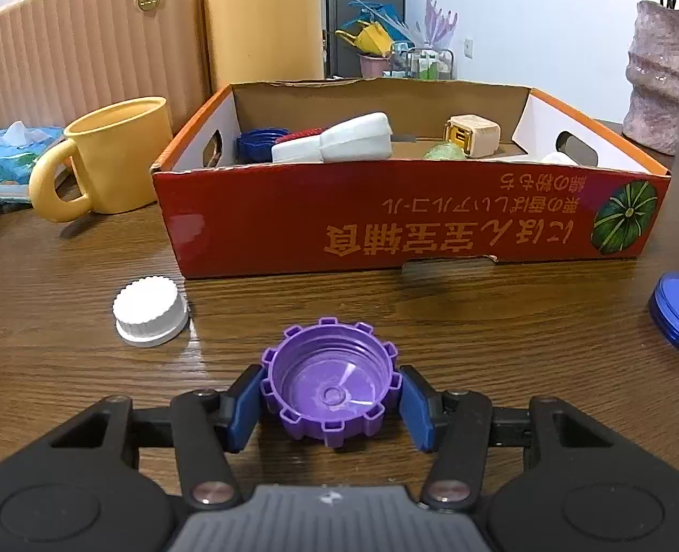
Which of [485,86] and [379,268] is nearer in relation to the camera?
[379,268]

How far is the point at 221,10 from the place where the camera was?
356 mm

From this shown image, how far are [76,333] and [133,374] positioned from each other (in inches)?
2.21

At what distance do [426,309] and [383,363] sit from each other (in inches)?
2.66

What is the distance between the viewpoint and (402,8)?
244.0 cm

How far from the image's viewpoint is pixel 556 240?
0.743 ft

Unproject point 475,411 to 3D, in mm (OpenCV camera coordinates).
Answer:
(34, 34, 93)

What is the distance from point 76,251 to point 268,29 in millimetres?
300

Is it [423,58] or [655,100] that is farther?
[423,58]

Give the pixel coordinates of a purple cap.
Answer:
[330,384]

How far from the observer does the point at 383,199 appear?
200 mm

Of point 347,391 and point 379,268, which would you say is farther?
point 379,268

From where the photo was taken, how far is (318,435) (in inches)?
5.46

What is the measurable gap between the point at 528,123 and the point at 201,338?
38.8 cm

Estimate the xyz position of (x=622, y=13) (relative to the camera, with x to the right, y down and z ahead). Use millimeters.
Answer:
(719, -659, 661)

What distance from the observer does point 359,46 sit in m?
2.40

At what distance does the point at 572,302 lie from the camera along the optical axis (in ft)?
0.69

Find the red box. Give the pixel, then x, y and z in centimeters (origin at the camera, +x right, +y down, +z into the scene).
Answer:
(389, 223), at (2.6, -2.8, 21.1)

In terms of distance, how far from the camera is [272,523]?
5.2 centimetres
